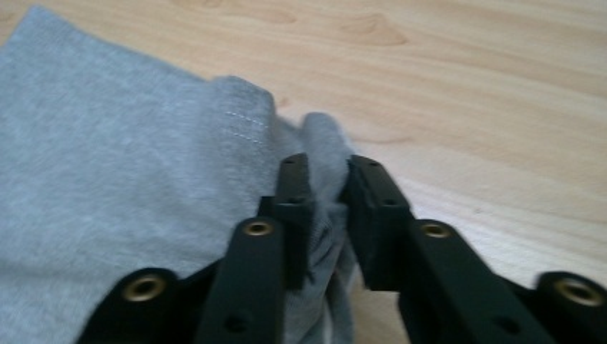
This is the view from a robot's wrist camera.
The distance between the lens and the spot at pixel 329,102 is 6.4 inches.
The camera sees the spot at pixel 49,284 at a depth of 4.1 inches.
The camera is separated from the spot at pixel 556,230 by 5.0 inches.
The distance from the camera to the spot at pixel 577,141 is 5.6 inches.
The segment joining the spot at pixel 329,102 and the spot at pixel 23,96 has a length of 6.4 inches.
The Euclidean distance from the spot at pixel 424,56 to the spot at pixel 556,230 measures 4.1 inches.
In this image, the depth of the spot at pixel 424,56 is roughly 6.7 inches.
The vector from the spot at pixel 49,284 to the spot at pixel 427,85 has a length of 7.1 inches.
